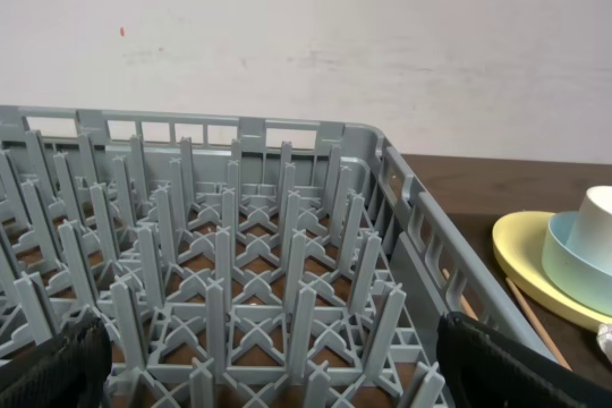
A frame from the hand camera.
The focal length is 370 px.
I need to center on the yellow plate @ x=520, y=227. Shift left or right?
right
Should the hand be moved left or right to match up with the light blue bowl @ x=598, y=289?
right
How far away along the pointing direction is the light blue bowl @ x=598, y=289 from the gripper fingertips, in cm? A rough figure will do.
about 18 centimetres
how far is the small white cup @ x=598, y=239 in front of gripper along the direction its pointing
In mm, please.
about 199 millimetres
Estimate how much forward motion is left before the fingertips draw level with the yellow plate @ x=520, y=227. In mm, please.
about 289 millimetres
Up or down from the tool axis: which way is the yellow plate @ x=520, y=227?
down
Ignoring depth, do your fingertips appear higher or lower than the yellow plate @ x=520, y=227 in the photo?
lower
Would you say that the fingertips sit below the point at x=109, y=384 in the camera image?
no
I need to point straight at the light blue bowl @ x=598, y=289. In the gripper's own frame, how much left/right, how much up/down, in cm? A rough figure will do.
28 centimetres to the right; 13 centimetres down
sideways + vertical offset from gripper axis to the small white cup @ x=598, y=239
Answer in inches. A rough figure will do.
11 inches to the right; 4 inches down
